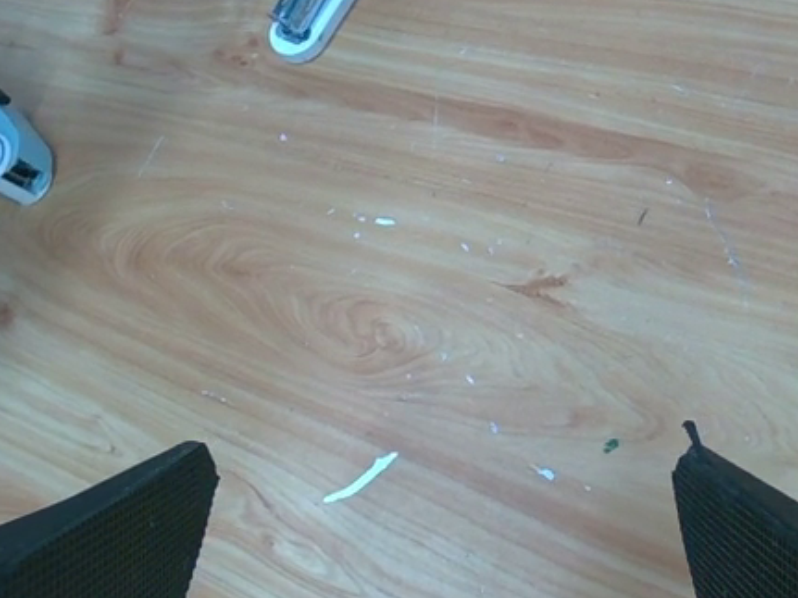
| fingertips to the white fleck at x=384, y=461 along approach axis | 85 millimeters. |
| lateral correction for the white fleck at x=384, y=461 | 28 millimeters to the left. |
